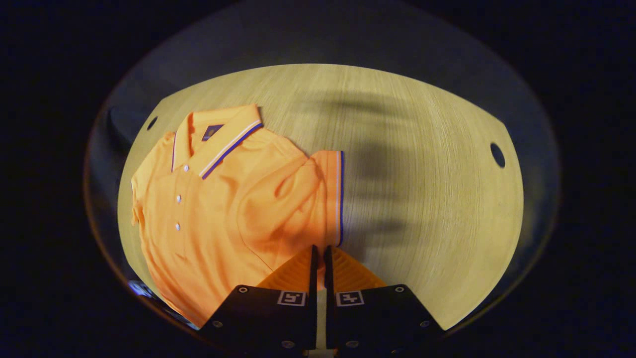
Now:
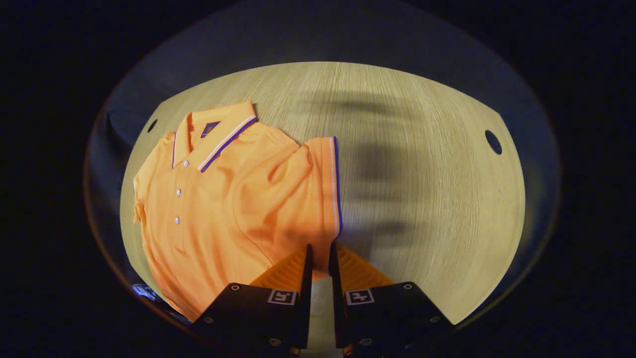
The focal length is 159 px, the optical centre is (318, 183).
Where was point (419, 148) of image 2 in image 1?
[427, 161]
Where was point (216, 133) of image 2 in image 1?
[218, 137]
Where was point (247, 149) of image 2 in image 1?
[252, 158]
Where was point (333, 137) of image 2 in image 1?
[340, 151]
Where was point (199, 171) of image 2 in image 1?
[201, 177]
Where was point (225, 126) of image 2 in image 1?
[229, 130]
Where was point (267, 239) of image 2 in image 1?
[273, 251]
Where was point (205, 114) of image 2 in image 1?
[207, 115]
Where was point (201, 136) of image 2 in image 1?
[203, 139]
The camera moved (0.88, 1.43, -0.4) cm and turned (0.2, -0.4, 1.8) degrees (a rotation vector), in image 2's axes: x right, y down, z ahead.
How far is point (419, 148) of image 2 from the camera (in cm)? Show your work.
In image 1: (427, 161)
Lens distortion: too large to triangulate
Depth ~ 16.2 cm
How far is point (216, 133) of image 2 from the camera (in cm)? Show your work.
In image 1: (218, 137)
Lens distortion: too large to triangulate
Depth ~ 17.3 cm
